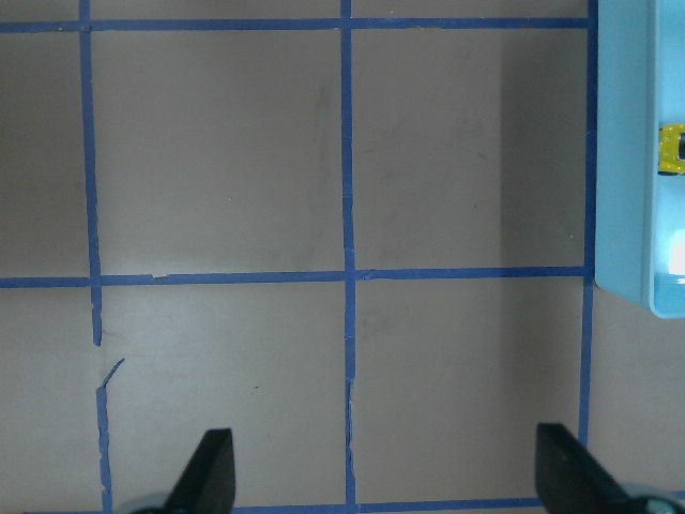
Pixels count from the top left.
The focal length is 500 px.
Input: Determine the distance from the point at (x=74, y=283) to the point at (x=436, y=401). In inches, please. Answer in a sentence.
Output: The Euclidean distance from the point at (x=74, y=283) to the point at (x=436, y=401) measures 14.7 inches.
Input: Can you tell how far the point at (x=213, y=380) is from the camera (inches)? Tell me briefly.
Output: The camera depth at the point at (x=213, y=380) is 19.4 inches.
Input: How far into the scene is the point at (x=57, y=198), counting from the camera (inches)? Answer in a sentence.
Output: Measured from the camera, the point at (x=57, y=198) is 18.6 inches away.
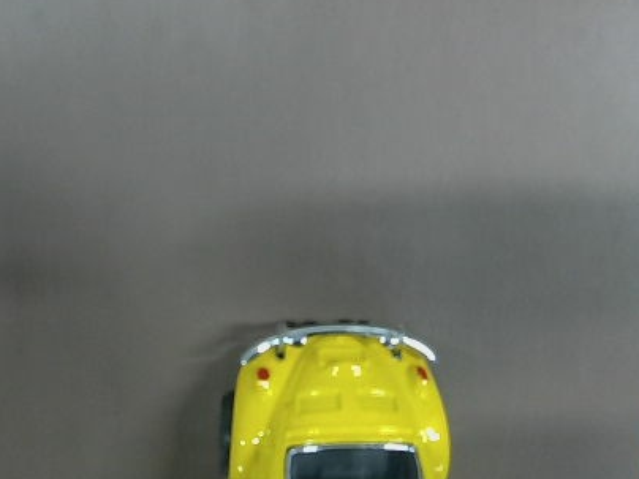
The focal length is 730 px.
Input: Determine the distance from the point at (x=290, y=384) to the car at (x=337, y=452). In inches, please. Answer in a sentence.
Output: The Euclidean distance from the point at (x=290, y=384) to the car at (x=337, y=452) measures 0.7 inches.
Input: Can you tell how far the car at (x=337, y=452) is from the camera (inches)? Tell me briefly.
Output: The camera depth at the car at (x=337, y=452) is 5.6 inches.
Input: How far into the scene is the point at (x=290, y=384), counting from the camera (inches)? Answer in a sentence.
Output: Measured from the camera, the point at (x=290, y=384) is 6.0 inches away.
